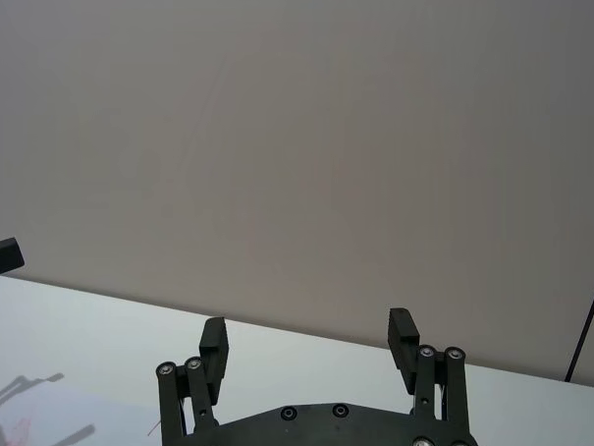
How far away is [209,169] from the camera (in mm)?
437

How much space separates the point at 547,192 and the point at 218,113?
338mm

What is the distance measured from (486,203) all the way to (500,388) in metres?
0.180

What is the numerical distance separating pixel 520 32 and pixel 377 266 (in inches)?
10.10

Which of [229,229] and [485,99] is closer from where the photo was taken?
[485,99]

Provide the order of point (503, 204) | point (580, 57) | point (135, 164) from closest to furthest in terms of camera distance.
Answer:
point (580, 57), point (503, 204), point (135, 164)

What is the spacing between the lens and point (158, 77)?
0.400 meters

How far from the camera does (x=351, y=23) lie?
34.0cm

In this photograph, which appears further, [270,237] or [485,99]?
[270,237]

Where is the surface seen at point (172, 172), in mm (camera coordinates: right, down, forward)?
(-144, -59, 447)

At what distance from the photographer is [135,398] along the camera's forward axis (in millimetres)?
339

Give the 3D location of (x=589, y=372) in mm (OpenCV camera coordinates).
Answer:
(329, 168, 425)

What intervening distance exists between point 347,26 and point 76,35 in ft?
0.921

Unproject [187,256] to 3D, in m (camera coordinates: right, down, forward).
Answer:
(-0.139, 0.043, 0.488)

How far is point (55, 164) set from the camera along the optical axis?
0.469 meters

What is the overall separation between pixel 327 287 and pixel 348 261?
4.2 centimetres

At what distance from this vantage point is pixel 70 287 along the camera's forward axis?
545 mm

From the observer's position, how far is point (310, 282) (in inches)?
18.11

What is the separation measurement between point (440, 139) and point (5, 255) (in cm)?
36.5

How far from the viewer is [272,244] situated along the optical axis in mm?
455

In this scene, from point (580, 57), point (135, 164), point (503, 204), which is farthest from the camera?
point (135, 164)

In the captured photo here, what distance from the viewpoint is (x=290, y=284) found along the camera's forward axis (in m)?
0.468

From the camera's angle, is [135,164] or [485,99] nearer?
[485,99]
